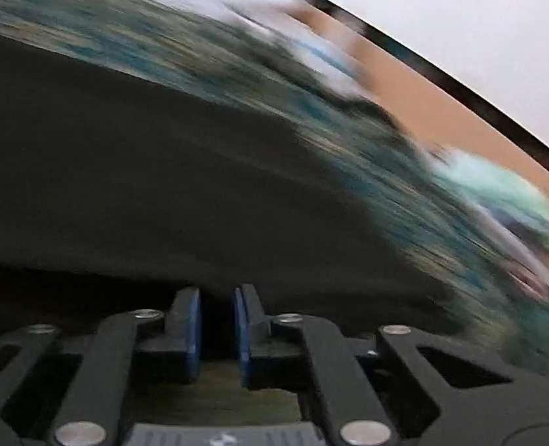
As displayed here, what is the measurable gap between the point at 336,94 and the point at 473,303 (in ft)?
1.163

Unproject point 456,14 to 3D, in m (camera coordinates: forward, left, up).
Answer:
(0.884, -0.380, 0.410)

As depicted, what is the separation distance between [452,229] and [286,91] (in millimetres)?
226

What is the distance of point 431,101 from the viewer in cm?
91.4

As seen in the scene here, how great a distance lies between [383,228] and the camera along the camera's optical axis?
335 millimetres

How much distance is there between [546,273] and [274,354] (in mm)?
515

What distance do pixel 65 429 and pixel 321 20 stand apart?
1.196 meters

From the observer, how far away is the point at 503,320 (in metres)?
0.327

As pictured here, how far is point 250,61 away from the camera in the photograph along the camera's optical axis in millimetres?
576

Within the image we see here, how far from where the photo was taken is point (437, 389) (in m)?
0.070

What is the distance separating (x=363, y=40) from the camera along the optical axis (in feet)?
3.404

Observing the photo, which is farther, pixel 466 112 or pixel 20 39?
pixel 466 112

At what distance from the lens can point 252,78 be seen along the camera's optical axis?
0.488 meters

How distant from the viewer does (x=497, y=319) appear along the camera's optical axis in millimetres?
316

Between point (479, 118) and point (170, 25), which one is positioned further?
point (479, 118)

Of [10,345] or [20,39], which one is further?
[20,39]

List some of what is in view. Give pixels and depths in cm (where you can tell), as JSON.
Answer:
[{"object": "pants", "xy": [2, 126]}, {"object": "floor", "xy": [481, 126], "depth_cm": 83.8}]

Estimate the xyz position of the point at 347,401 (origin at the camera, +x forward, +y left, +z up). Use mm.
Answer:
(68, -11, -26)
